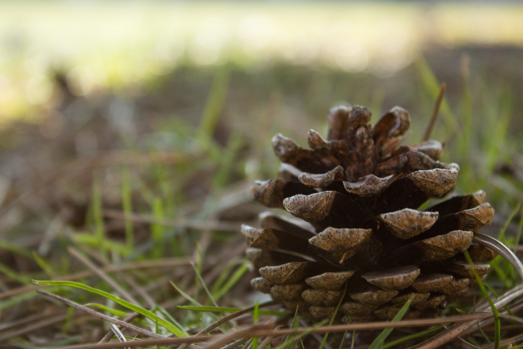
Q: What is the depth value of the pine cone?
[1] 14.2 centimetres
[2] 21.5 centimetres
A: 1
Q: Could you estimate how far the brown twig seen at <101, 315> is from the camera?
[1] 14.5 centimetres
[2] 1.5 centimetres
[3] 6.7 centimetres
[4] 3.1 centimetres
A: 1
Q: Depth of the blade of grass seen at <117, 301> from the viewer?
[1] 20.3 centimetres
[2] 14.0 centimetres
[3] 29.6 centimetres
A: 2
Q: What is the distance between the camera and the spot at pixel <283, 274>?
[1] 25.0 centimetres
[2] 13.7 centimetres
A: 2
